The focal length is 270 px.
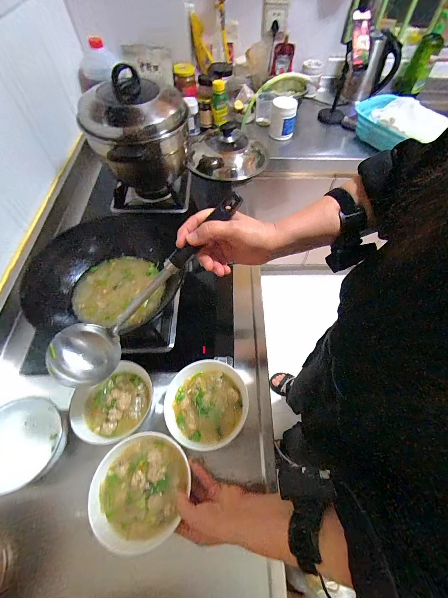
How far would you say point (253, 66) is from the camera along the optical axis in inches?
46.44

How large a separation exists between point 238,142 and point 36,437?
39.42 inches

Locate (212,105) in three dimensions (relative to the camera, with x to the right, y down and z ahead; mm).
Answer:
(-38, -751, 1049)

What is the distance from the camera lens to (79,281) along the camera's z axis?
2.013 feet

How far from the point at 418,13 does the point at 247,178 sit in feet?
3.606

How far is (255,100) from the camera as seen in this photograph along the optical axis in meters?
1.081

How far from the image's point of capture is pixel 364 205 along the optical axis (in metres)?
0.354

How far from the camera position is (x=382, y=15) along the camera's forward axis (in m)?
1.103

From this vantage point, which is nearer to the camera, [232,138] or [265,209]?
[232,138]

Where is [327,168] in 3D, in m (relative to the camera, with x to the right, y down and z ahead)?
(0.417, -0.514, 1.034)

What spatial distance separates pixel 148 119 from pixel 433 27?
1.293 metres

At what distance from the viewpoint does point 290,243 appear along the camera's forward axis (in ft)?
1.175

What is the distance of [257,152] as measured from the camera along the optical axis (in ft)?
3.186

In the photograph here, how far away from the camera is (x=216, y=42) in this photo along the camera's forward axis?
1.135 meters

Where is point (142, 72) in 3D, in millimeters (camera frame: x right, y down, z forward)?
(-290, -825, 1000)

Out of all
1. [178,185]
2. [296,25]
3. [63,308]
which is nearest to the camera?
[63,308]

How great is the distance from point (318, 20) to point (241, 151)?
0.699m

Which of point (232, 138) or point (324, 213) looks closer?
point (324, 213)

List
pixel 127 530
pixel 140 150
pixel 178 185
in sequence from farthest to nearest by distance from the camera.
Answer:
pixel 178 185 > pixel 140 150 > pixel 127 530

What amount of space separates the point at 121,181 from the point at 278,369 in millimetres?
1029

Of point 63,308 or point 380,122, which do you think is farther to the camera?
point 380,122

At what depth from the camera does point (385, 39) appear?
103.3cm

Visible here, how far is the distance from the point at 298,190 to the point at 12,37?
0.950 metres
